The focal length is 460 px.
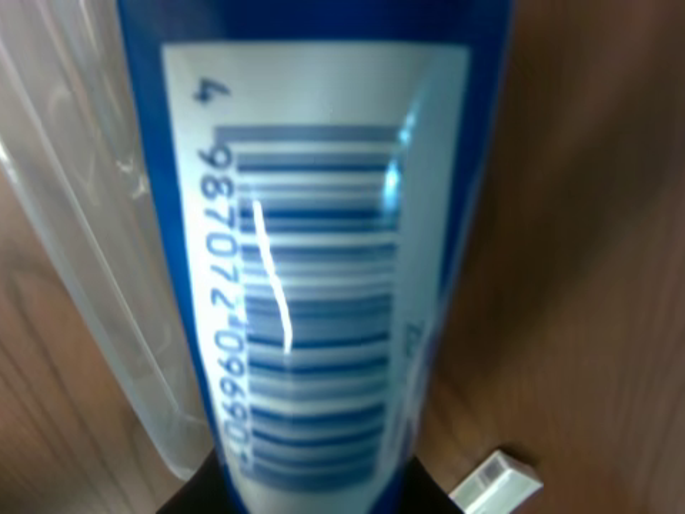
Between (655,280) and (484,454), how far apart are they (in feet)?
0.71

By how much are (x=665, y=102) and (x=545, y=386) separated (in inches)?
9.74

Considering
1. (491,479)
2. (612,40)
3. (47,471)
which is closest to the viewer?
(612,40)

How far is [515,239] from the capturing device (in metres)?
0.35

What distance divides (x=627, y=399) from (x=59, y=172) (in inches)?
20.65

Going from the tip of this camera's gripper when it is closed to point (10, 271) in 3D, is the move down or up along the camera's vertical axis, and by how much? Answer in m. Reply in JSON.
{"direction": "up", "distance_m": 0.026}

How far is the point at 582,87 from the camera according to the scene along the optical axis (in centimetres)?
30.9

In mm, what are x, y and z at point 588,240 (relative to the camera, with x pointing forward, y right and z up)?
(368, 189, 13)

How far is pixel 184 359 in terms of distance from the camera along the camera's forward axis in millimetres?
315

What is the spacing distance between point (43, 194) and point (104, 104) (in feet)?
0.20

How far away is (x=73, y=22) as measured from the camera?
0.22m

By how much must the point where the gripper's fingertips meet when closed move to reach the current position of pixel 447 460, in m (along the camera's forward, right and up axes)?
(0.345, 0.104, -0.156)

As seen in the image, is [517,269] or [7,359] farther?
[517,269]

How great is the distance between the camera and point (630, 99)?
1.060 feet

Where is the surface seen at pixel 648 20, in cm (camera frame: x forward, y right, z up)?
(30.2, 19.2, 14.9)

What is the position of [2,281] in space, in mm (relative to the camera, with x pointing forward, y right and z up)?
(259, -201, -15)

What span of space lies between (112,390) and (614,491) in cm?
55.0

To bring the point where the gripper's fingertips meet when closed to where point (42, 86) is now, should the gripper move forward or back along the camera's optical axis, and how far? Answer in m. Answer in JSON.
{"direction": "forward", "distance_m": 0.129}

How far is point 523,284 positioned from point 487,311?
0.03 m

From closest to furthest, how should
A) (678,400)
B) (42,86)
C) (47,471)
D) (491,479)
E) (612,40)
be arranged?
(42,86), (612,40), (47,471), (491,479), (678,400)

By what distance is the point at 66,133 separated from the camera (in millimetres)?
236

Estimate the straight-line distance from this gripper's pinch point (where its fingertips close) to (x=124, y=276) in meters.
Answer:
0.23

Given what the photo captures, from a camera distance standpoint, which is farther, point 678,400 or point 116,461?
point 678,400

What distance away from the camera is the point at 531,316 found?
15.25 inches

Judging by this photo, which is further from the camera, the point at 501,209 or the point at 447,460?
the point at 447,460

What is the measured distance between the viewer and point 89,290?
27.6cm

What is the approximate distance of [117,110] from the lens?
238 mm
